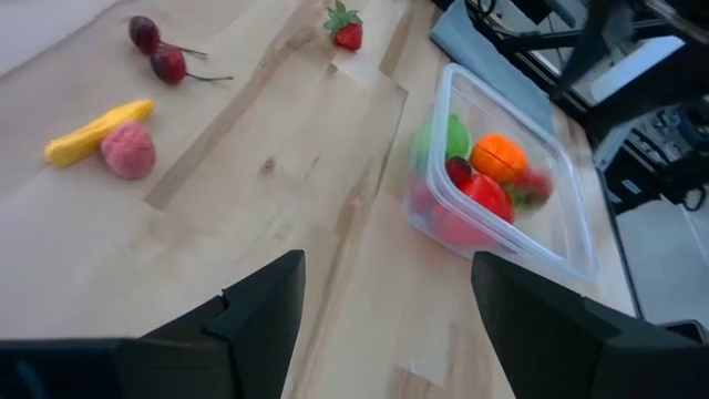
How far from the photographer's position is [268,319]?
0.243 ft

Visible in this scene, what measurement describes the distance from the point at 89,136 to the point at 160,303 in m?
0.096

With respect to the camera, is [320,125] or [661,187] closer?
[320,125]

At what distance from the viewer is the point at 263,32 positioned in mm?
320

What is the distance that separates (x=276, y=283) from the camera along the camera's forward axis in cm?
8.1

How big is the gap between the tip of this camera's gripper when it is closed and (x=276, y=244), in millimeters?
132

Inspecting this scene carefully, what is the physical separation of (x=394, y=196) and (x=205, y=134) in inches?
6.08

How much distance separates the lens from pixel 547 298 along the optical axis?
0.073 meters

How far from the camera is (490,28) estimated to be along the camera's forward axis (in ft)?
1.929

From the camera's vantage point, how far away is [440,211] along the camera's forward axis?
26.2 cm

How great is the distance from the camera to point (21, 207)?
0.167 metres

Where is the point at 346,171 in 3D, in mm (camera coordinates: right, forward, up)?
(-9, 289, 26)

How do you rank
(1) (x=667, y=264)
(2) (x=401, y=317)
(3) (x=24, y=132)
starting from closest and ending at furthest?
(3) (x=24, y=132), (2) (x=401, y=317), (1) (x=667, y=264)

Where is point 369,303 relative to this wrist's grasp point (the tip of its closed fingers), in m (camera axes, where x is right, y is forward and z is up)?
(-0.002, 0.131, -0.048)

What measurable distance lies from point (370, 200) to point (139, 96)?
17.4 centimetres

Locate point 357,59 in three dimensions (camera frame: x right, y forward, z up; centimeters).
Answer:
(0.0, 37.8, 15.2)

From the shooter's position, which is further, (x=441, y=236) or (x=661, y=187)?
(x=661, y=187)

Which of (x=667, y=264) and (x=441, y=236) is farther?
(x=667, y=264)

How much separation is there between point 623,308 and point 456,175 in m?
0.306

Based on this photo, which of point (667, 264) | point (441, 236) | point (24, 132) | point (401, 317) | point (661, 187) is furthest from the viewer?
point (667, 264)

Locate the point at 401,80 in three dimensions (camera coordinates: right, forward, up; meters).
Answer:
(0.050, 0.405, 0.139)

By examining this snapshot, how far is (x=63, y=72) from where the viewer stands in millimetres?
208

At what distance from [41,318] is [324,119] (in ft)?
0.733

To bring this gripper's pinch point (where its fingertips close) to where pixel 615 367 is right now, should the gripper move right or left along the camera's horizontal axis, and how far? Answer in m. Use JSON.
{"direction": "right", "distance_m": 0.030}

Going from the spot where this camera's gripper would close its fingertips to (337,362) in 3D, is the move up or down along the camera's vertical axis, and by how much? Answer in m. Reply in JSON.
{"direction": "down", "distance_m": 0.074}

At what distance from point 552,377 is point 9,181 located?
9.13 inches

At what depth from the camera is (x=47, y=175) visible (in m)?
0.179
